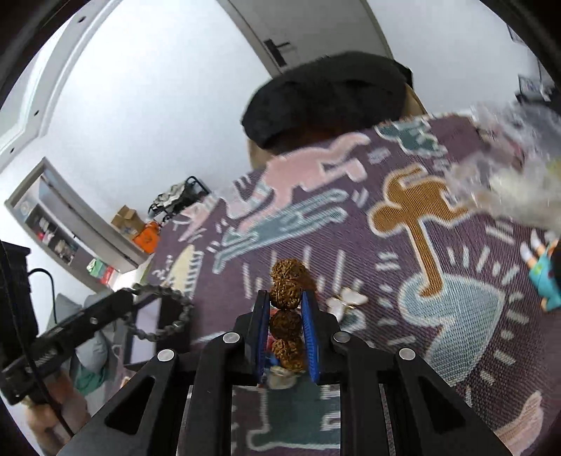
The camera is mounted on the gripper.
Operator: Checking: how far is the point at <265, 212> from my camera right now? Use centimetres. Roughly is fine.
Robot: Roughly 37 centimetres from the viewpoint.
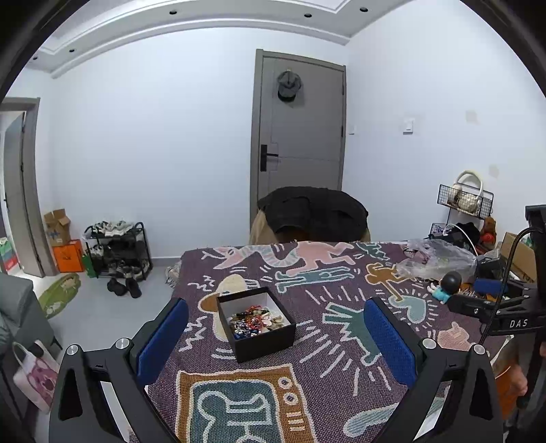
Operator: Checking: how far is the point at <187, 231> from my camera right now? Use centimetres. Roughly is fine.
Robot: Roughly 184 centimetres from the viewpoint.
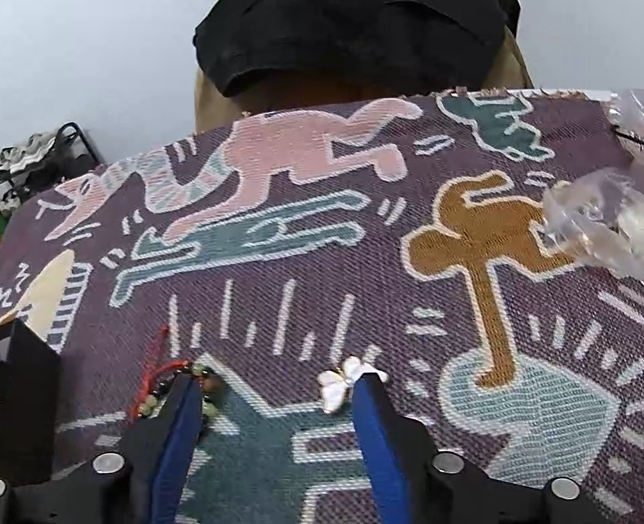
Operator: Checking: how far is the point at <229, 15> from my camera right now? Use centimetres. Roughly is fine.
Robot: Roughly 55 centimetres from the viewpoint.
